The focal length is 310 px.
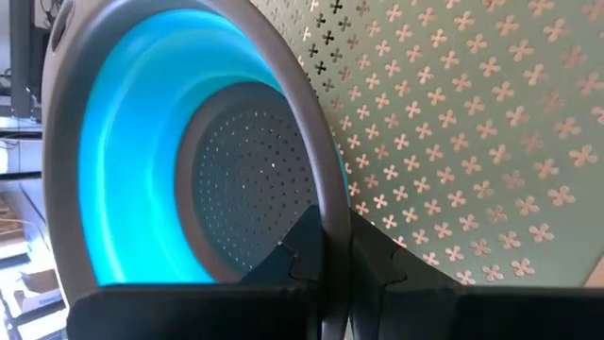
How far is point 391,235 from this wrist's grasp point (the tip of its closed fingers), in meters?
0.049

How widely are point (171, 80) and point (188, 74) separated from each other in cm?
1.3

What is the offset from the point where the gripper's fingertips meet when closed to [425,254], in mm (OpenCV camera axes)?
(44, 18, 27)

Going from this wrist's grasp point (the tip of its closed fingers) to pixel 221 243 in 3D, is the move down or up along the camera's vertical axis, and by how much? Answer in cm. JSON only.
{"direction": "down", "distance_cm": 2.6}

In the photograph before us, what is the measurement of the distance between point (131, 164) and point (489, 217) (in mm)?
207

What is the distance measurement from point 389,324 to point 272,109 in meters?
0.126

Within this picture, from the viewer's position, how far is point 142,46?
15.8 cm

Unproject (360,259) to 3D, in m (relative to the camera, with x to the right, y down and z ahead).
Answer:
(0.013, 0.021, 0.073)

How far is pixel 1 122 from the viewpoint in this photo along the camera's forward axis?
236.4cm

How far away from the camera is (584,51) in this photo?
0.335 feet

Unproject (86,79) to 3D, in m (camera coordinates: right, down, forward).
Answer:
(-0.121, -0.052, 0.168)

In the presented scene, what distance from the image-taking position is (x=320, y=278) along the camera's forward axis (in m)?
0.062

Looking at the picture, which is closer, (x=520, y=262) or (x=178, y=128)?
(x=520, y=262)

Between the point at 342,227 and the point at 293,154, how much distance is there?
0.248 ft

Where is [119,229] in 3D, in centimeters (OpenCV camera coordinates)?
(-12.1, 3.8, 19.9)

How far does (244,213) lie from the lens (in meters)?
0.182

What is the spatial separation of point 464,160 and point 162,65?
16.0 centimetres

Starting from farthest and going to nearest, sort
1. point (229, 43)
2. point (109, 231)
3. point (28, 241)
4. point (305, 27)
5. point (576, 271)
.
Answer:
1. point (28, 241)
2. point (109, 231)
3. point (305, 27)
4. point (229, 43)
5. point (576, 271)

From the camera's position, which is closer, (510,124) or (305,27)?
(510,124)

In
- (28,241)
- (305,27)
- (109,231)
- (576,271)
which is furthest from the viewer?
(28,241)

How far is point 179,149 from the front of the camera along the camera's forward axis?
0.683ft

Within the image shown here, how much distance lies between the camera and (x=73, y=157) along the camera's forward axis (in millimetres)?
188

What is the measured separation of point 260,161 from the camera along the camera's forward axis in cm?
17.1

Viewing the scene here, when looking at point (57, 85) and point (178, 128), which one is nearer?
point (57, 85)

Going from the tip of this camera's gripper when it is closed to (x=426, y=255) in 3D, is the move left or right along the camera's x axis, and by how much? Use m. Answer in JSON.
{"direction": "right", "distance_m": 0.045}

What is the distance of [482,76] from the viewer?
11.9 cm
